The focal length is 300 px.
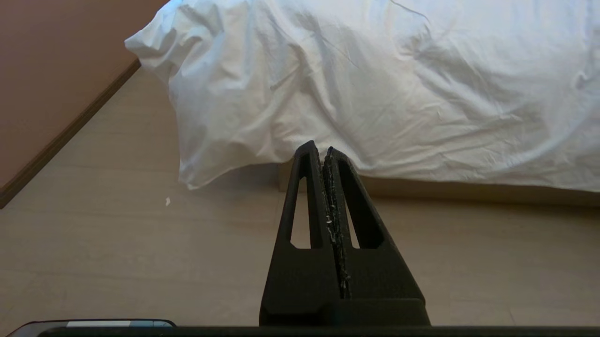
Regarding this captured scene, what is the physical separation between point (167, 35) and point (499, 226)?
1.016 meters

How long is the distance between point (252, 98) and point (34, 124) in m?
0.940

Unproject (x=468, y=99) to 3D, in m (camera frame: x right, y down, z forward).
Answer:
(0.329, -0.140, 0.599)

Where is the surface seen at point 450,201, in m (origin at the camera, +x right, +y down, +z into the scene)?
(0.477, 0.102, 0.974)

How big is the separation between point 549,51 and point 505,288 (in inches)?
22.51

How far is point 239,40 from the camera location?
0.612 meters

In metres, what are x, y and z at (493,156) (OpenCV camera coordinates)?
(0.411, -0.029, 0.649)

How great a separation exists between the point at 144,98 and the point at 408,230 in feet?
4.219

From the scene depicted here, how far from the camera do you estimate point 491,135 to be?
2.050 feet

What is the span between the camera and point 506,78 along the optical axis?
1.869ft

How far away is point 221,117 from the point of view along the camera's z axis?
0.654m

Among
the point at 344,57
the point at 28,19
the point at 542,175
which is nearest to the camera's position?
the point at 344,57

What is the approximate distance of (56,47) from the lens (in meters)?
1.137

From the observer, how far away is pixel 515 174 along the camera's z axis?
2.199 ft

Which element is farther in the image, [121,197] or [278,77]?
[121,197]

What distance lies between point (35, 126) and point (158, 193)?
521 millimetres

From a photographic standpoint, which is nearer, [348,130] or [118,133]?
[348,130]

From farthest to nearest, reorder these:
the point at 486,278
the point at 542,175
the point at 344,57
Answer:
1. the point at 486,278
2. the point at 542,175
3. the point at 344,57

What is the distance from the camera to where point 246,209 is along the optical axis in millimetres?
963

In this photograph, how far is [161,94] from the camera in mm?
1455

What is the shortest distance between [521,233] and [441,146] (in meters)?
0.487

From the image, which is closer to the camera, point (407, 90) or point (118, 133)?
point (407, 90)

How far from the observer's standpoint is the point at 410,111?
615 mm
